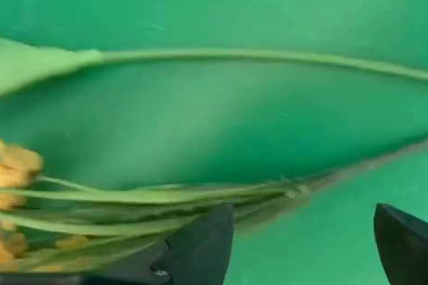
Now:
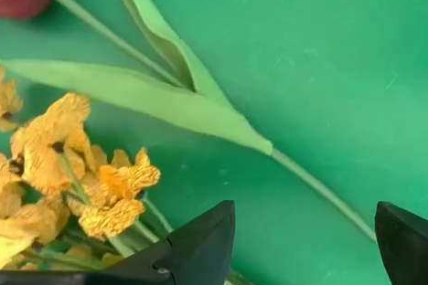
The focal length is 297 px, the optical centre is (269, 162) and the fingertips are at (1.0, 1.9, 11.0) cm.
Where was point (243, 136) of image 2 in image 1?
[64, 63]
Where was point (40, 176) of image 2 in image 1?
out of view
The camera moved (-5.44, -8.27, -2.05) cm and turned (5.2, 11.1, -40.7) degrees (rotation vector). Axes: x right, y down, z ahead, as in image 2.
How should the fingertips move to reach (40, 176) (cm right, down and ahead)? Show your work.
Same point in image 1: out of view, so can't triangulate
Estimated depth ≈ 11.0 cm
Right of the camera = (x - centre x) * depth / focal length = (40 - 269) * 11.0 / 297 = -8.5 cm
Down from the camera = (y - centre y) * depth / focal length = (176 - 162) * 11.0 / 297 = 0.5 cm
From the fingertips = (right, down, depth) - fingertips = (-8.5, 0.5, 11.0) - (1.0, 1.9, 11.0) = (-9.5, -1.4, 0.0) cm
Would closing now pinch that exact spot? no
